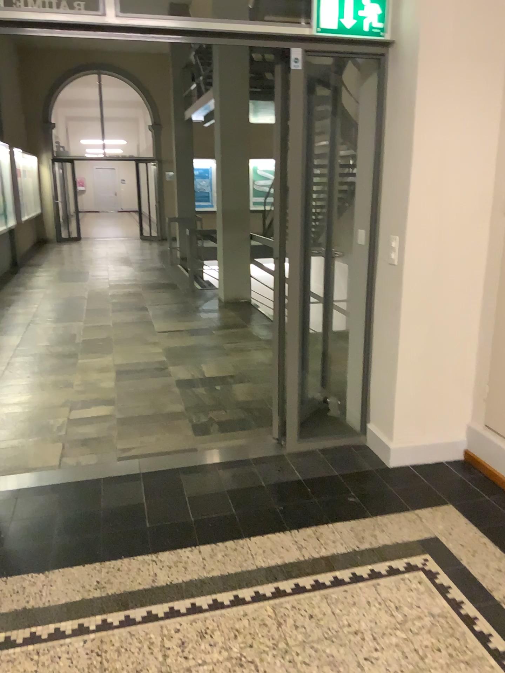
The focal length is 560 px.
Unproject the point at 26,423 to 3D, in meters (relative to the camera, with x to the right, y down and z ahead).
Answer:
(-1.45, 0.61, 3.60)

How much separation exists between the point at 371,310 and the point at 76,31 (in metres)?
2.07

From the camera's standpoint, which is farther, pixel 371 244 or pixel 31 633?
pixel 371 244

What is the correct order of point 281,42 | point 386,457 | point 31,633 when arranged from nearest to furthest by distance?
point 31,633 → point 281,42 → point 386,457

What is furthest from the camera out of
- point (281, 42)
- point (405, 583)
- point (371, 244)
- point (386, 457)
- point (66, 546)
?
point (371, 244)

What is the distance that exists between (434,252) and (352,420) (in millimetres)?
1253

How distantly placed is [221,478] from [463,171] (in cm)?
195

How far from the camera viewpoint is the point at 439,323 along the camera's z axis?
2.88m

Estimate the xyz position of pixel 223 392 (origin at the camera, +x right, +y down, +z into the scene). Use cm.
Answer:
(-20, 46, 411)

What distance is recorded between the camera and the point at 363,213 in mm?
3242

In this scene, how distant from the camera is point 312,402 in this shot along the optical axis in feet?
12.1

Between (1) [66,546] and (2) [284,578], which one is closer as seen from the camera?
(2) [284,578]

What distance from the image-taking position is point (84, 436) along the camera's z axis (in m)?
3.40

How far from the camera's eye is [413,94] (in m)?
2.60

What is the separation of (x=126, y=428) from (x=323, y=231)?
172cm

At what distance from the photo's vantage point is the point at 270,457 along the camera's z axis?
311cm

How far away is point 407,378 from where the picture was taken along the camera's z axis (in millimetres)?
2922

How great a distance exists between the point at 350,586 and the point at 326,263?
74.1 inches

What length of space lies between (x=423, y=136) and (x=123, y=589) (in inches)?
91.9

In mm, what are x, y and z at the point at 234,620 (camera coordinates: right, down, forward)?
(-61, 1022, 1962)

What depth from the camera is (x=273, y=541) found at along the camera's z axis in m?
2.39

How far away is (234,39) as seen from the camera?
257cm
